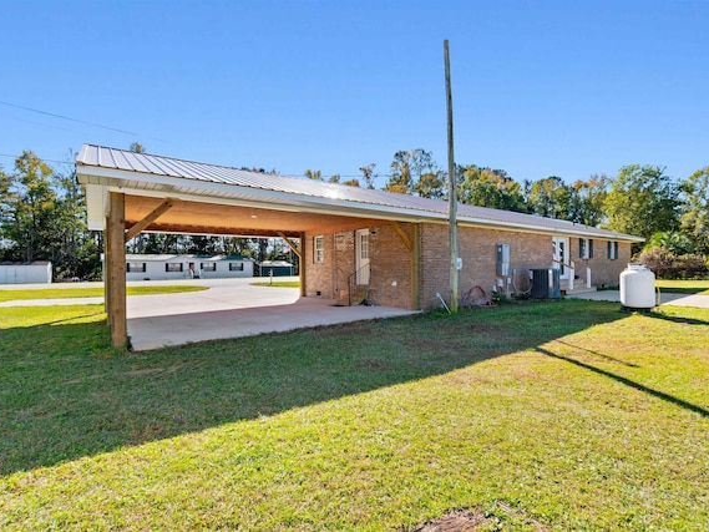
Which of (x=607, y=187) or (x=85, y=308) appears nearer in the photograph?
(x=85, y=308)

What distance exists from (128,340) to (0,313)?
8.33 meters

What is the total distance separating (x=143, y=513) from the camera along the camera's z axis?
216cm

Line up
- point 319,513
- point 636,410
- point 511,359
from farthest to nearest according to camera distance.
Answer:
point 511,359 → point 636,410 → point 319,513

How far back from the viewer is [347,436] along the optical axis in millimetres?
3043

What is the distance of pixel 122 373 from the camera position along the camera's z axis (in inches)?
197

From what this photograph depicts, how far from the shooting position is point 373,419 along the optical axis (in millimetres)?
3365

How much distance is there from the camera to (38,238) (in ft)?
125

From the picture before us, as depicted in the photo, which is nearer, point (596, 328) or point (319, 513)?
point (319, 513)

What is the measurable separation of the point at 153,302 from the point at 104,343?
25.2ft

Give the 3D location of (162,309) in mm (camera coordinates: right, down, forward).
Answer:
(-5696, 1297, 11592)

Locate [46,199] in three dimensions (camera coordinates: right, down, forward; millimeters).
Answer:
(-30074, -6462, 38346)

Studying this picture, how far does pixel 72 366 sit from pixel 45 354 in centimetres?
122

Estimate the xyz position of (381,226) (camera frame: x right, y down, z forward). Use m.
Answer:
(0.82, -1.18, 11.42)

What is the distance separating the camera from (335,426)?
10.6 feet

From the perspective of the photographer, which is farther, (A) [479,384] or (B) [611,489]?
(A) [479,384]

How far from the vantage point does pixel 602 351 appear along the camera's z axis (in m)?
5.58

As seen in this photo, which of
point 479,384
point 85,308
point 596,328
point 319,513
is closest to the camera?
point 319,513

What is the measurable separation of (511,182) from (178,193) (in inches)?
1674

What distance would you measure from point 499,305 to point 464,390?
7.90 meters

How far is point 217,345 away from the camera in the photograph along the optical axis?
6524mm

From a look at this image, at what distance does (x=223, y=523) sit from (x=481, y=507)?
4.60 feet

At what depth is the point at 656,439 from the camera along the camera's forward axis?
288cm
